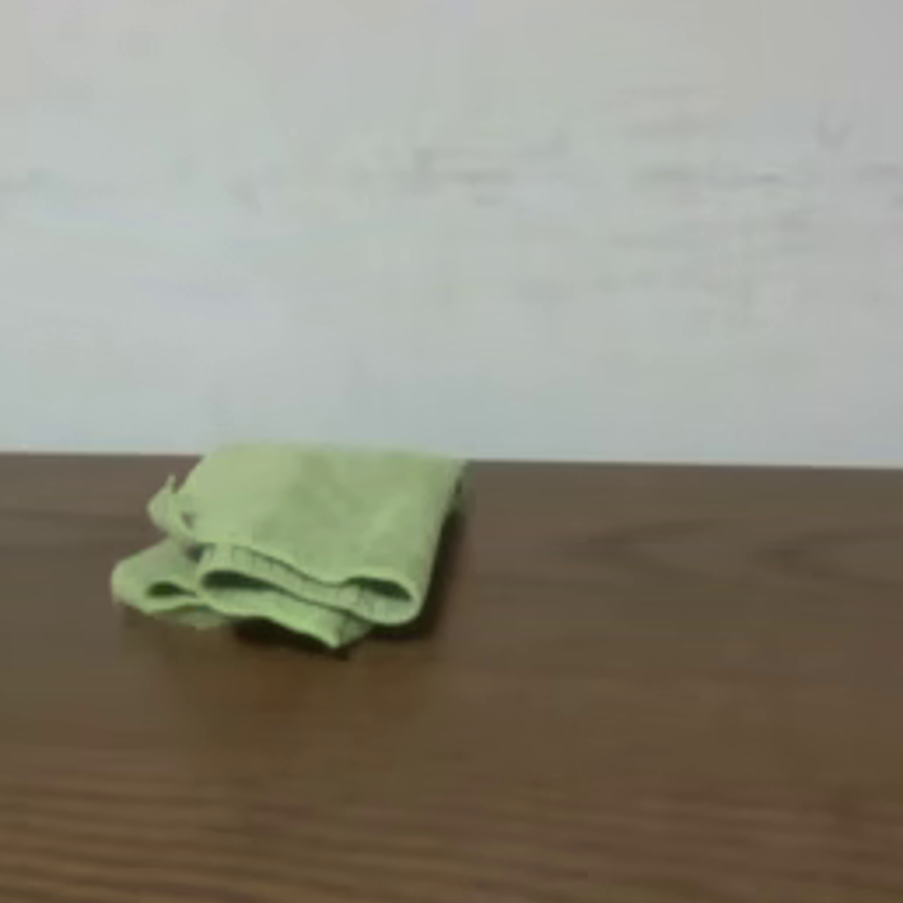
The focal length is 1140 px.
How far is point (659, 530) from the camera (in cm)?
55.2
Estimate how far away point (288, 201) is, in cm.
60.8
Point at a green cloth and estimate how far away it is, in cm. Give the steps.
Location: (302, 526)
Opposite edges: (150, 516), (431, 558)
Size in pixels = √((431 − 150)² + (558 − 516)²) = 284 px
True size ≈ 12.6 cm
Distance = focal length × true size / size in pixels = 1140 × 12.6 / 284 = 50.6 cm
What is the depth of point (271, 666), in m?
0.464
